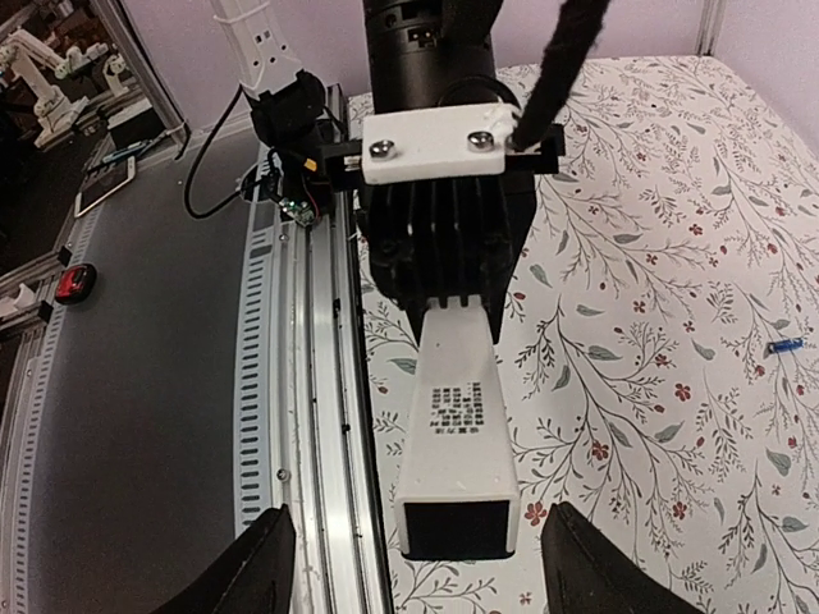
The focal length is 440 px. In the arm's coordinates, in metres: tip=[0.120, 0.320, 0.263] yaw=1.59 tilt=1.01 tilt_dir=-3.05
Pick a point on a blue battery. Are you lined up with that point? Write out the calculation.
Blue battery: pixel (791, 344)
Going straight down, the gripper lands at: (416, 529)
Error right in the picture ≈ 0.356 m
Error up in the picture ≈ 0.129 m
Picture right, in the arm's axes = (cos(yaw), sin(yaw)) = (cos(1.59), sin(1.59)) = (-0.019, 1.000)
Picture up, in the arm's axes = (-sin(yaw), cos(yaw)) = (-1.000, -0.019)
Move = error right * picture right + error up * picture up = 0.356 * (-0.019, 1.000) + 0.129 * (-1.000, -0.019) = (-0.136, 0.354) m
Target = tip + move = (0.120, 0.320) + (-0.136, 0.354) = (-0.016, 0.674) m
Distance to move = sqrt((-0.136)^2 + 0.354^2) = 0.379 m
Lined up (within 0.02 m)? 0.379 >= 0.02, so no
